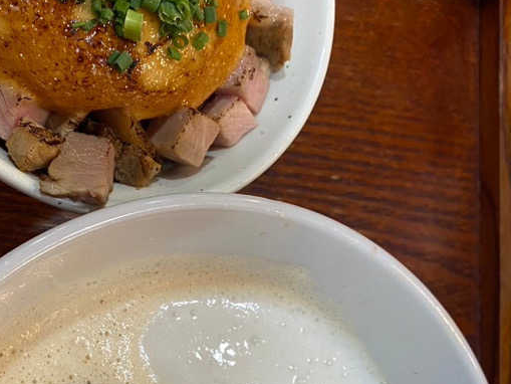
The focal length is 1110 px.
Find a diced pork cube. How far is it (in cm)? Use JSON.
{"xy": [81, 170], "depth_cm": 29.9}
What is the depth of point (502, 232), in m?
0.393
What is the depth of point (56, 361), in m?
0.312
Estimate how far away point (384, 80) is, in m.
0.389
